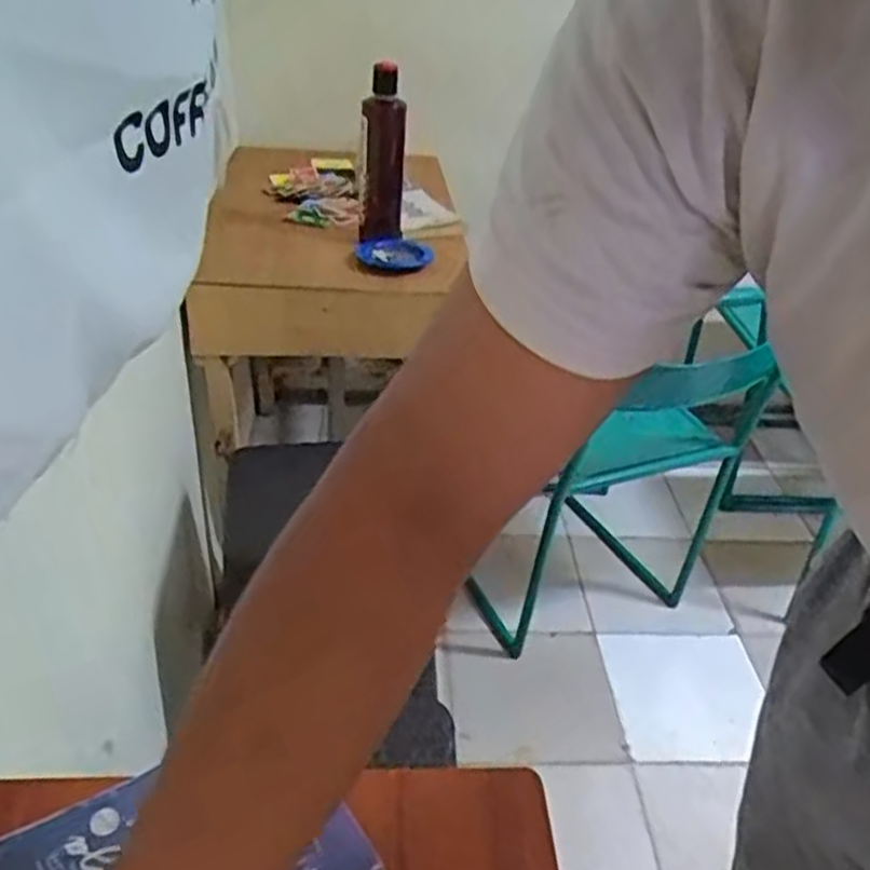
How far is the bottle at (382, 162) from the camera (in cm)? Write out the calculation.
Edge pixels: (384, 60), (381, 239)
Actual size ≈ 29.8 cm
Size in pixels = √((384 - 381)² + (239 - 60)²) = 179 px
Focal length ≈ 840 px
Distance from the camera = focal length × actual size / size in pixels = 840 × 29.8 / 179 = 139.8 cm
